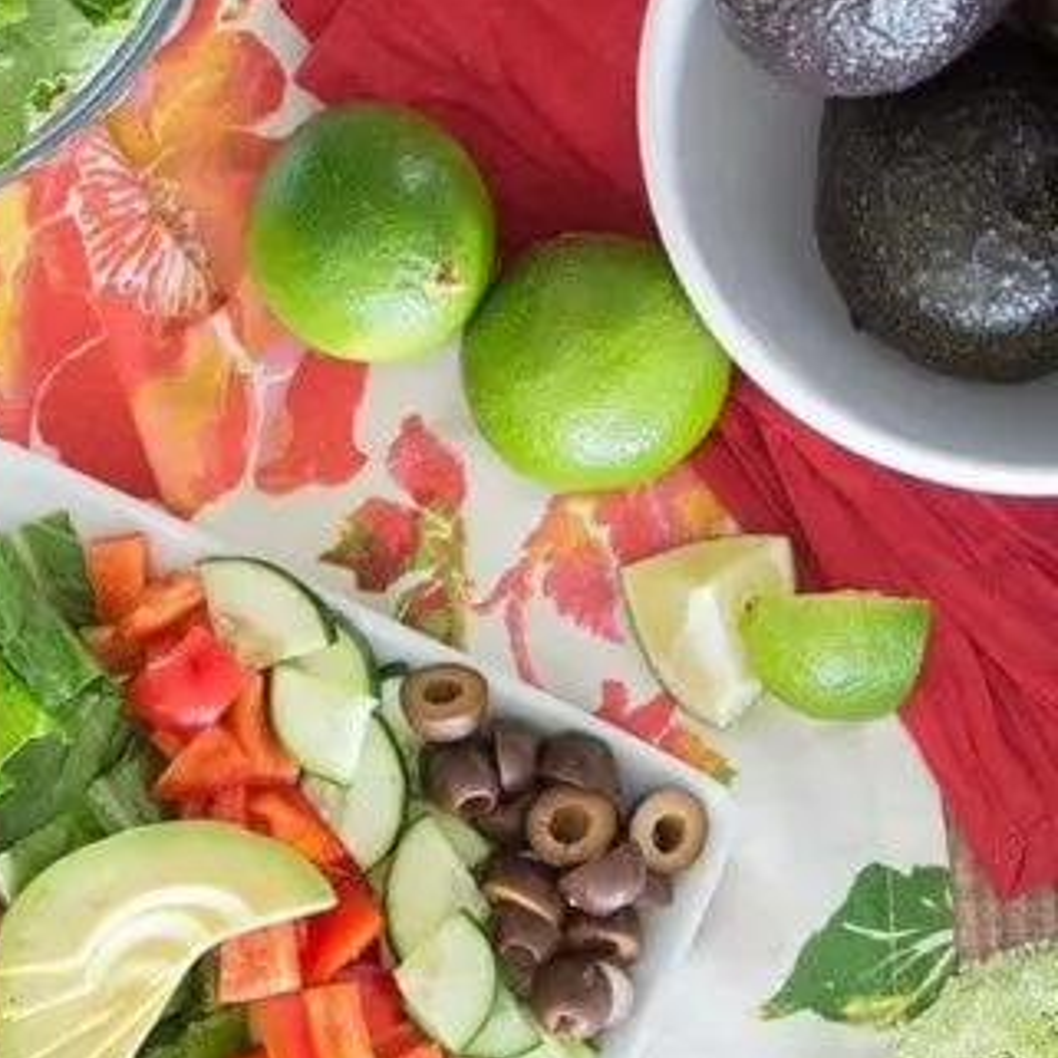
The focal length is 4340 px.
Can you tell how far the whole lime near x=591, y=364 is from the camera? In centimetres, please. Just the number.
93.0

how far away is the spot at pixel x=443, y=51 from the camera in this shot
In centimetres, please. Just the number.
97.9

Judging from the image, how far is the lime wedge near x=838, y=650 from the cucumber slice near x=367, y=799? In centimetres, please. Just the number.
11.0

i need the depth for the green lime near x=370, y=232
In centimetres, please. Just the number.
92.9

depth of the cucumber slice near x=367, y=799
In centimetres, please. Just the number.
96.9

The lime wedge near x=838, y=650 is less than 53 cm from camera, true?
no

